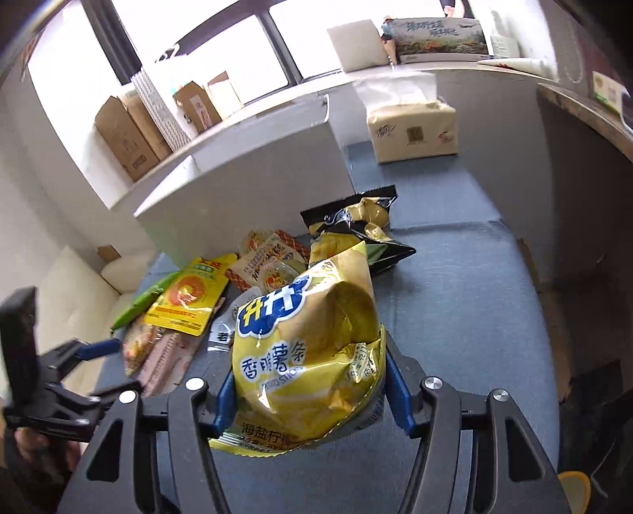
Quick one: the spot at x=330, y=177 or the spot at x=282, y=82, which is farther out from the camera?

The spot at x=282, y=82.

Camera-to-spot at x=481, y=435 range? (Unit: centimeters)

5.4 cm.

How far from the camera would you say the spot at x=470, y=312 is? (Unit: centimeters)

15.5 cm.

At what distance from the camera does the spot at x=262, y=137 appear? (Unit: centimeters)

37.5 cm.

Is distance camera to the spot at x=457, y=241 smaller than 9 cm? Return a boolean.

False

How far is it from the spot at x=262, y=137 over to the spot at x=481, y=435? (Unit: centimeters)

46.0 cm.

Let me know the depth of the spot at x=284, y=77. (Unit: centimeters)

76.5 cm.

